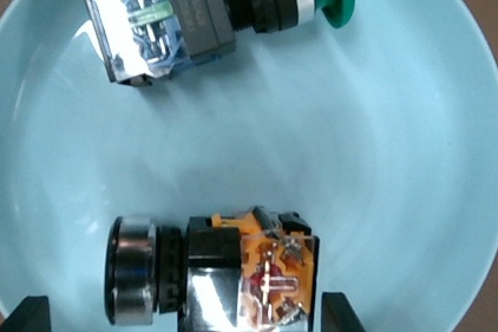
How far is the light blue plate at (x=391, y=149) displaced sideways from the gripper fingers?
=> For the fingers to line up with the light blue plate at (x=391, y=149), the hand should shift 75 mm right.
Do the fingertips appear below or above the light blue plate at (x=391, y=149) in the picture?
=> In the picture, the fingertips are below the light blue plate at (x=391, y=149).
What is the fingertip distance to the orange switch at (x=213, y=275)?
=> The straight-line distance between the gripper tips and the orange switch at (x=213, y=275) is 28 mm.
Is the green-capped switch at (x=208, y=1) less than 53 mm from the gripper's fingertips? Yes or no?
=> No
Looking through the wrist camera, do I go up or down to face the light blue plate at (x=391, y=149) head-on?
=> For the jaws to point directly at the light blue plate at (x=391, y=149), the camera frame direction is up.
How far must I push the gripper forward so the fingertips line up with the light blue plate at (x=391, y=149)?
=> The remaining forward travel before the fingers are even with the light blue plate at (x=391, y=149) is 9 mm.
